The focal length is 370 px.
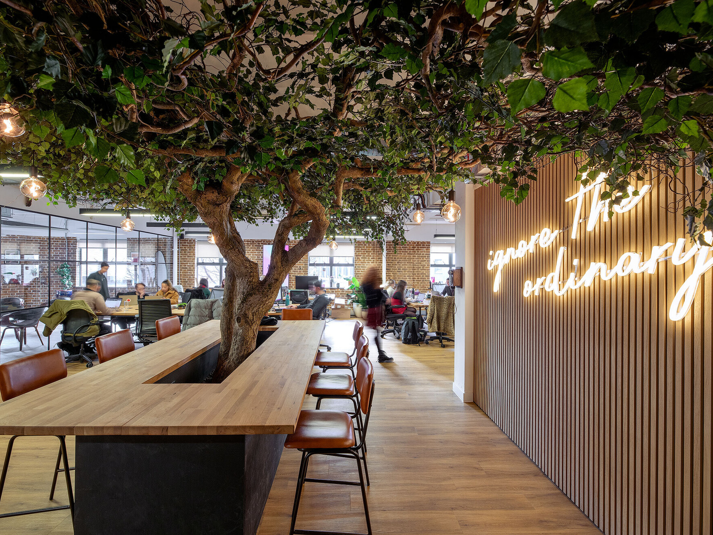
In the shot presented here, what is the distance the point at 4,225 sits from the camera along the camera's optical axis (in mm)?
6164

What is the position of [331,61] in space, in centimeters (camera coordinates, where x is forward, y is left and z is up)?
(179, 12, 100)

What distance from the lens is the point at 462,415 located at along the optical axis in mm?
4281

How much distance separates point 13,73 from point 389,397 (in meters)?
4.61

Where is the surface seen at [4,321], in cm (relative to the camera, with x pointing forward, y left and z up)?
(624, 607, -93)

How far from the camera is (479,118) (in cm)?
182

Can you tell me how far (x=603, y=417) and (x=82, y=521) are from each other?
307cm

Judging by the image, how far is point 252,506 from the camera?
2167mm

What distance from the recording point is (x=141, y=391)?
2197 millimetres

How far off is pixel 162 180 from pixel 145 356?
1.48 m

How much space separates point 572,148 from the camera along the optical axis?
171 centimetres

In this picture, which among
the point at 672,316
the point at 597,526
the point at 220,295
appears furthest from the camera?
the point at 220,295

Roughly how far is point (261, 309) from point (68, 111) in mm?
2580

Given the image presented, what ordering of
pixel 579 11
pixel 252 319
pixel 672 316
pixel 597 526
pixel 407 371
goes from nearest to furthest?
pixel 579 11
pixel 672 316
pixel 597 526
pixel 252 319
pixel 407 371

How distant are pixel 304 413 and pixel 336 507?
0.71m

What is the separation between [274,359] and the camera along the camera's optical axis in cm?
304

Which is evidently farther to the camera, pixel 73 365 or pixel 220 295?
pixel 220 295

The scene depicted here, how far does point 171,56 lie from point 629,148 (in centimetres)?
173

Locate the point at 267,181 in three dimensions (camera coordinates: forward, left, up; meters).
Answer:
(3.34, 0.81, 0.78)

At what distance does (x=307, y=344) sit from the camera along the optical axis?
3.62 meters

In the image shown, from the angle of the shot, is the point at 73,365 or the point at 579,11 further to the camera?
the point at 73,365

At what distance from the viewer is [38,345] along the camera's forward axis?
7074 mm

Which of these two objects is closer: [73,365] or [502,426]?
[502,426]
